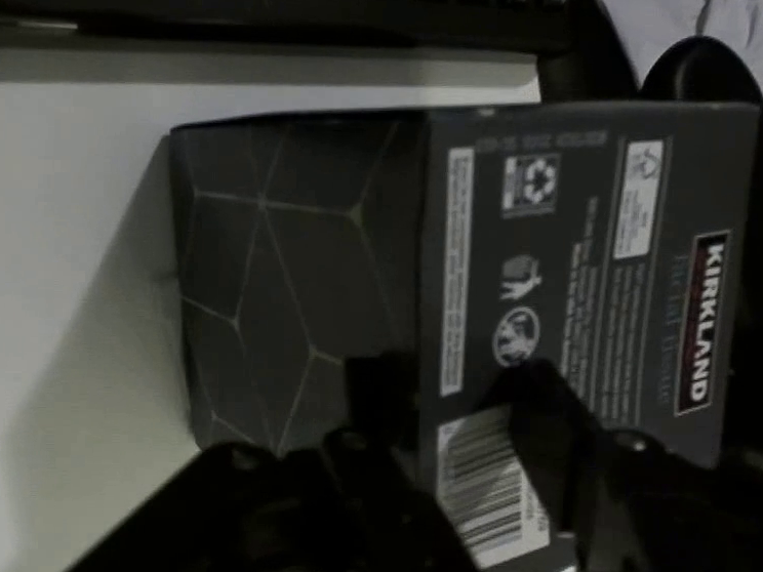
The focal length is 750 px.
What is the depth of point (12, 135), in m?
0.22
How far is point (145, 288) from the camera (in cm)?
25.4
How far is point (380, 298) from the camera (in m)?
0.15
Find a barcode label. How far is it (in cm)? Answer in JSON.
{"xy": [485, 490], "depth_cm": 16.5}
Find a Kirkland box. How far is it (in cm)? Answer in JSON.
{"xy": [420, 247], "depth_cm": 14.1}
